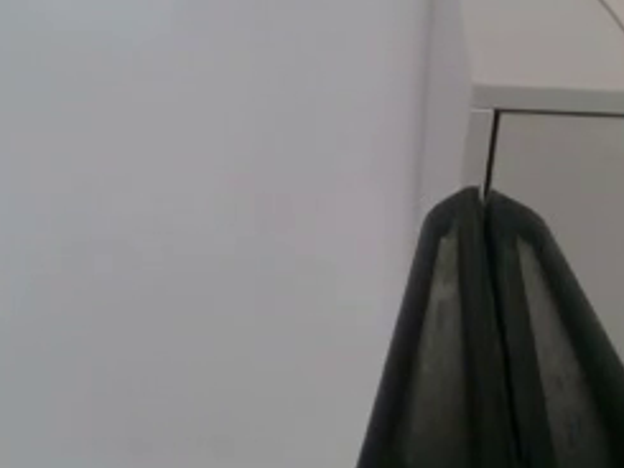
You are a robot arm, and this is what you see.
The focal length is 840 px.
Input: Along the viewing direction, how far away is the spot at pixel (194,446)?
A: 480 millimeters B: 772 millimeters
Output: B: 772 millimeters
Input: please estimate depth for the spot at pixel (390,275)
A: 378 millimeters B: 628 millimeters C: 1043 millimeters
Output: B: 628 millimeters
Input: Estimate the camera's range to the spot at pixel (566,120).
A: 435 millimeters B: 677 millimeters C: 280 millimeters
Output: C: 280 millimeters
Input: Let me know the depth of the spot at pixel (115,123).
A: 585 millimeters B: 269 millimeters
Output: A: 585 millimeters
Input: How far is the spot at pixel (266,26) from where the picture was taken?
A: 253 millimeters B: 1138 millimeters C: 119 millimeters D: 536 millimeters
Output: D: 536 millimeters
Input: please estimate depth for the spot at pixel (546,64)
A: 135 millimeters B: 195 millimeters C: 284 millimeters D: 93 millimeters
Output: C: 284 millimeters
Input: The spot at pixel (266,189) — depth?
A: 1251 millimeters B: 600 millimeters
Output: B: 600 millimeters
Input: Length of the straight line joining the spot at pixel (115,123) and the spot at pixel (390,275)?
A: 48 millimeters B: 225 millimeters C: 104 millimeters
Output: B: 225 millimeters
